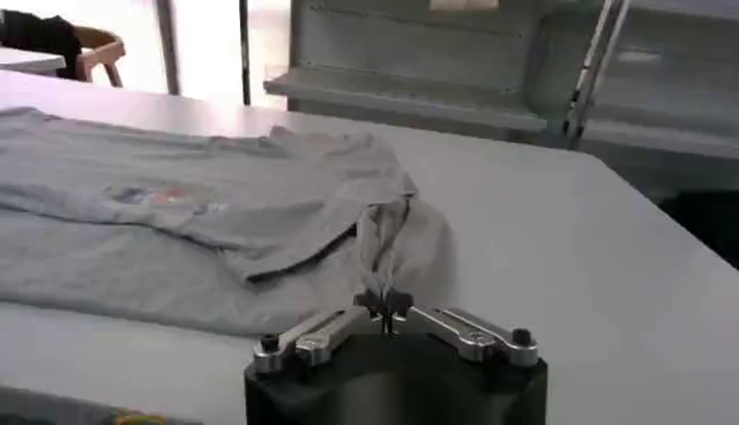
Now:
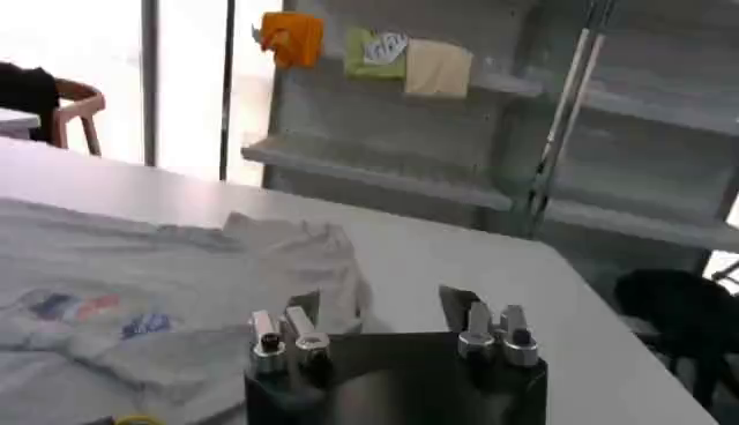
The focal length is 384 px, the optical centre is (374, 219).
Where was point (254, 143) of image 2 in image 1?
[276, 77]
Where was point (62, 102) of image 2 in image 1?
[84, 49]
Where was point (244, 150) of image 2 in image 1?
[266, 84]
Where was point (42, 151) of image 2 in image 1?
[77, 86]
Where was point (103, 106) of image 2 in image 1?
[123, 52]
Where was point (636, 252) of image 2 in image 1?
[681, 173]
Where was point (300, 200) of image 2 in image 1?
[332, 120]
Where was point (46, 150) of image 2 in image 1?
[81, 85]
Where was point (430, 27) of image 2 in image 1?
out of view
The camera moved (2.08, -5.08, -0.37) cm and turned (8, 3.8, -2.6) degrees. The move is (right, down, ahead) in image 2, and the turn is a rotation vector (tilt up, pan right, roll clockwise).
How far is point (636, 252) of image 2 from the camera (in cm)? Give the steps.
Same point in image 1: (681, 173)
Lens distortion: small
Without the rotation = (681, 173) rotated by (-8, -3.8, 2.6) degrees = (641, 240)
Parallax in y = 240 - 252 = -12 px
Pixels from centre = 240 - 219 = 21 px
Depth = (focal length * move down - pixels from centre * move ahead) / parallax = (384 * (-5.08) - 21 * (-0.37)) / (-12) = (-1950.72 - (-7.77)) / (-12) = -1942.95 / (-12) = 161.9 cm
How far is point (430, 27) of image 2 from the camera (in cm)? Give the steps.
Same point in image 1: out of view, so can't triangulate
Depth by eye ≈ 145.6 cm
